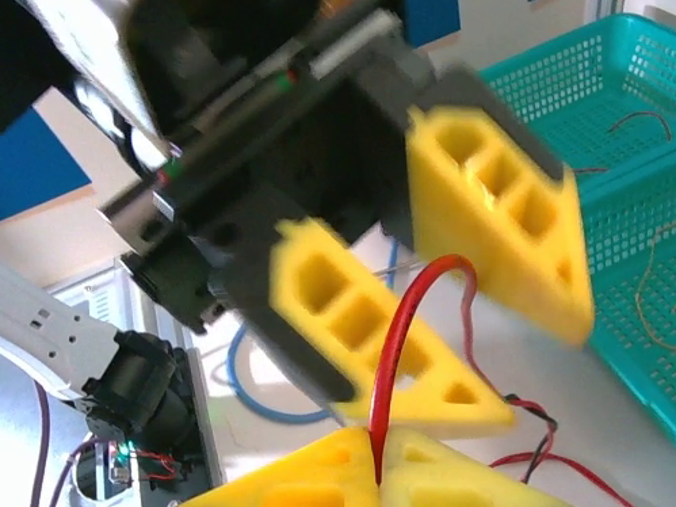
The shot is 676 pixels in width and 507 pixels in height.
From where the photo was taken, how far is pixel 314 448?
0.082 metres

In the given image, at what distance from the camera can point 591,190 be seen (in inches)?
20.11

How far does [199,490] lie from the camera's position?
1.697ft

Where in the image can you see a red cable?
[408,320]

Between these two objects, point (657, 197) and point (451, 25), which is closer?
point (657, 197)

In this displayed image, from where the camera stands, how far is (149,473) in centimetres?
54.0

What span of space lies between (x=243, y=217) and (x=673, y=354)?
1.668ft

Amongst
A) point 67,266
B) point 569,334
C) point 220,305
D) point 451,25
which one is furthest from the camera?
point 67,266

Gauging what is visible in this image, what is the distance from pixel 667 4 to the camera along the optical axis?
690 millimetres

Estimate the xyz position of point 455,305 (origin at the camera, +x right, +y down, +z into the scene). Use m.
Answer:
(0.133, 0.059, 0.590)

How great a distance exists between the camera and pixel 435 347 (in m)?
0.113

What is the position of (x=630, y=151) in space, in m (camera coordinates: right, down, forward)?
(0.382, -0.134, 0.672)

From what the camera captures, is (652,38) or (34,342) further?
(652,38)

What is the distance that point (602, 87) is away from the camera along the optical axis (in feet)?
2.467

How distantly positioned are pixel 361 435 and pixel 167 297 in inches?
2.89

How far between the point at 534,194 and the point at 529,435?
0.414 m

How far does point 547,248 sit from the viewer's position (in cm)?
12.0
